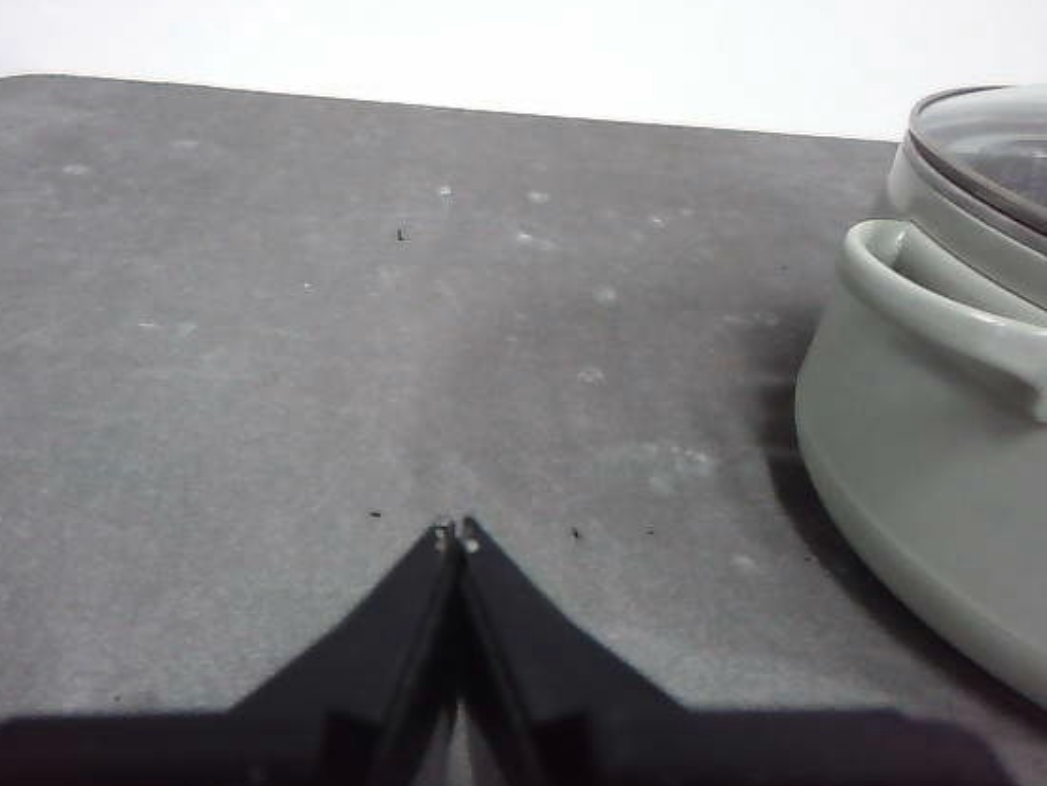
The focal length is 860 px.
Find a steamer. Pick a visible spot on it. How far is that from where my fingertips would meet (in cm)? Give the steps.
Where the fingertips would meet: at (454, 546), depth: about 13.3 cm
Steamer: at (943, 410), depth: about 23.8 cm
Forward = object depth - fingertip depth = 23.8 - 13.3 = 10.5 cm
Right of the fingertips: about 13.5 cm
Down from the fingertips: about -1.7 cm
Straight-line distance = sqrt(forward^2 + right^2 + down^2) = sqrt(10.5^2 + 13.5^2 + (-1.7)^2) = 17.2 cm
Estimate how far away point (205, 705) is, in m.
0.239
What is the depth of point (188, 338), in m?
0.396
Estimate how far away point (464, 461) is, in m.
0.339
